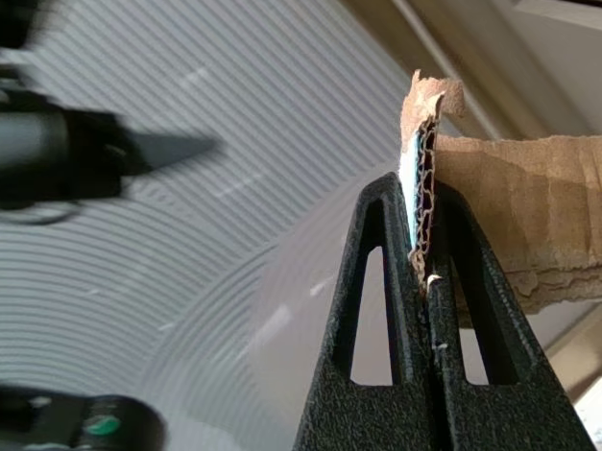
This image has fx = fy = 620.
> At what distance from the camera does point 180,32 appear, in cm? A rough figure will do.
66 cm
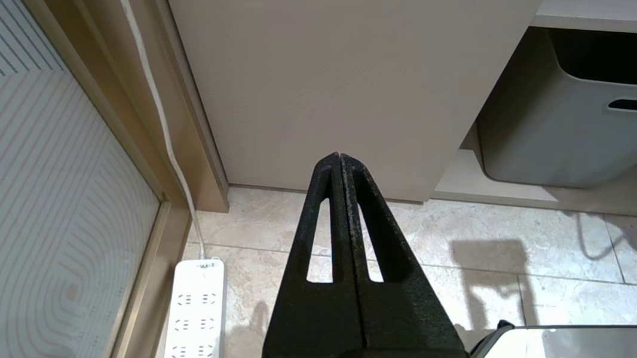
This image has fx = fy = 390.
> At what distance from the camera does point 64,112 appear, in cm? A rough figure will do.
41 cm
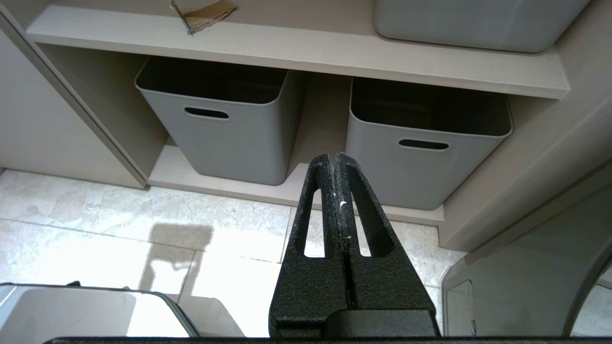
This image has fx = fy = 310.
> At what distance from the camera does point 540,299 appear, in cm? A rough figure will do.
38 cm
